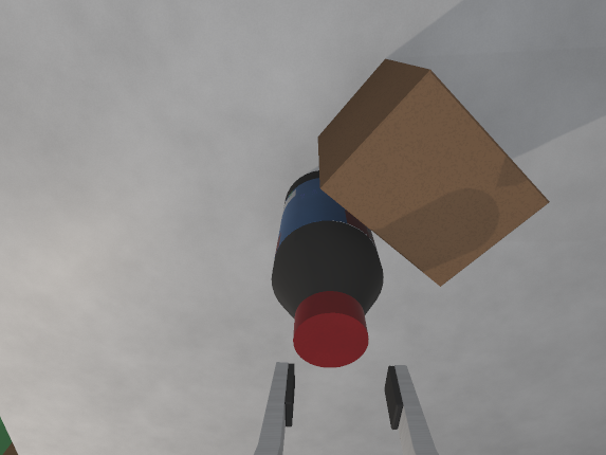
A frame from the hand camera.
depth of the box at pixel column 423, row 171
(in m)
The distance between the lens and the box at pixel column 423, row 171 is 0.141 metres.

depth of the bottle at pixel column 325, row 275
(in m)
The distance between the lens and the bottle at pixel column 325, row 275 is 0.147 metres.

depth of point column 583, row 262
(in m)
The distance between the lens and point column 583, row 262 is 0.266 metres.

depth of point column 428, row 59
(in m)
The distance between the lens and point column 428, row 59 is 0.204 metres.

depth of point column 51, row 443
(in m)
The distance between the lens and point column 51, row 443 is 0.394 metres.

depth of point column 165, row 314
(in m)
The distance between the lens and point column 165, row 314 is 0.301 metres.

